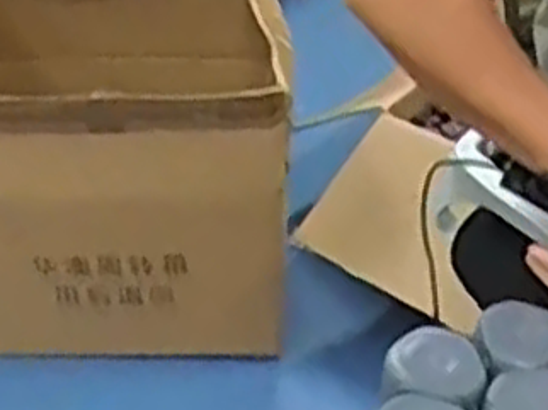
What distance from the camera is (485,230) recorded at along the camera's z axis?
1.34m

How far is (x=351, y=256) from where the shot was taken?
175.9 cm

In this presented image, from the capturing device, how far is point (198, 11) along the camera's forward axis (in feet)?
5.63

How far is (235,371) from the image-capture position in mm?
1762

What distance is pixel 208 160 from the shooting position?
59.52 inches

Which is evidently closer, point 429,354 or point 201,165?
point 429,354

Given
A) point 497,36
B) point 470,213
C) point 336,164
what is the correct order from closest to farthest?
point 497,36
point 470,213
point 336,164

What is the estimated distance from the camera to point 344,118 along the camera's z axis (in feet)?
6.27

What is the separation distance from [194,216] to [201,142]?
13.0cm

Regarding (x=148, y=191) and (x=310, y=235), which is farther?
(x=310, y=235)

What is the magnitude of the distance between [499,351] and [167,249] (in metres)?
0.72

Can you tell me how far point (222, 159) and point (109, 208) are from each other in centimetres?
17.4

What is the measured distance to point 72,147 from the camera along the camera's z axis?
4.821ft

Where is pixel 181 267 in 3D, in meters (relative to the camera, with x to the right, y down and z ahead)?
(-0.132, 0.089, 1.629)

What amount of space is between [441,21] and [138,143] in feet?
2.11

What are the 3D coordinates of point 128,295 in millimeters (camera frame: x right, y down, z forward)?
(-208, 129, 1639)

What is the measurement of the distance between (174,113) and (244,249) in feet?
0.86

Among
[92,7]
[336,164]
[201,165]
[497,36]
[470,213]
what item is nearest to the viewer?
[497,36]

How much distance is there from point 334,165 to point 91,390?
0.53m

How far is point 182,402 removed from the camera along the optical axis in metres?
1.75

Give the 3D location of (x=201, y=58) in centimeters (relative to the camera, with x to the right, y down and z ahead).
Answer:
(-10.7, -21.8, 169.5)

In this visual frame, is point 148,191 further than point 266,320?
No

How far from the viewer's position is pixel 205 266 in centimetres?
163.2
